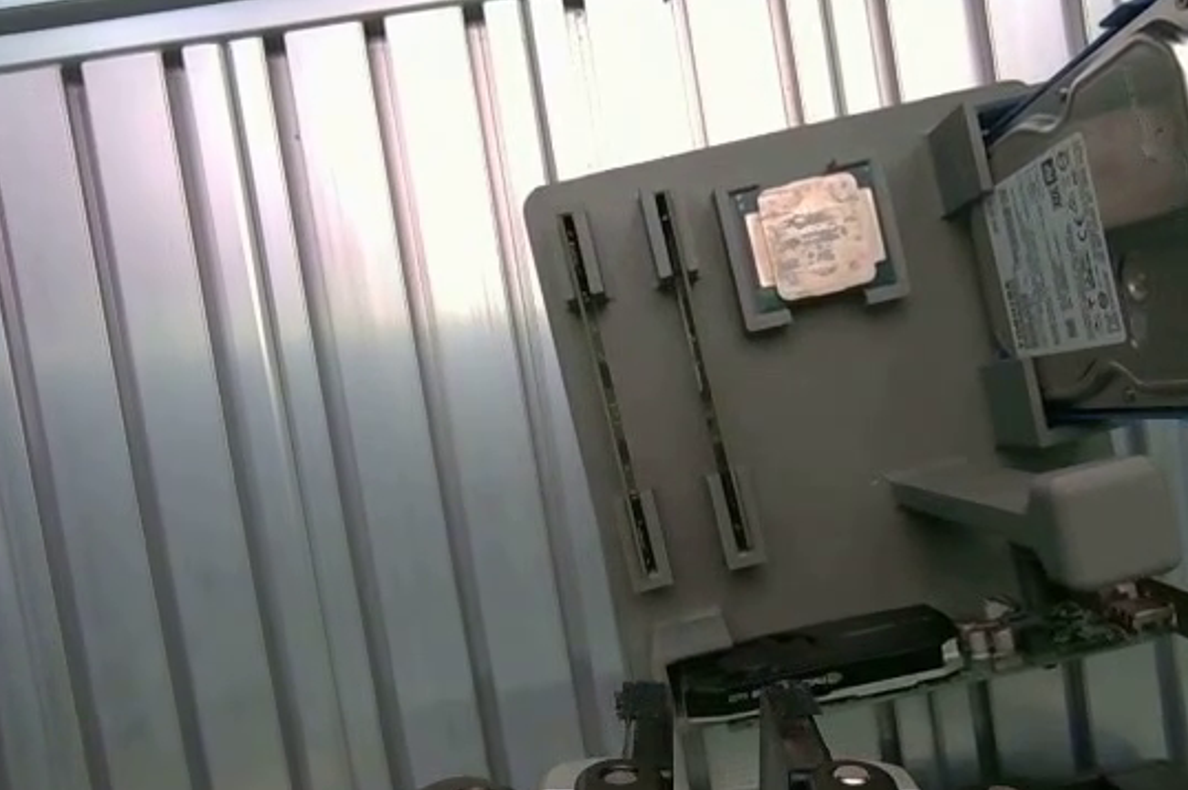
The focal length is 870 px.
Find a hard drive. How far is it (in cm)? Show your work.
Location: (1144, 299)
Endpoints: (1110, 36), (1187, 408)
Size in the image = sqrt((1187 - 1110)**2 + (408 - 36)**2) = 380 px
Physical size ~ 10.0 cm
Distance from the camera = focal length * physical size / size in the image = 870 * 10.0 / 380 = 22.9 cm
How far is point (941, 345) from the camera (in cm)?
34.1
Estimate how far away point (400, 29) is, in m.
0.343
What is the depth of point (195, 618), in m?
0.345
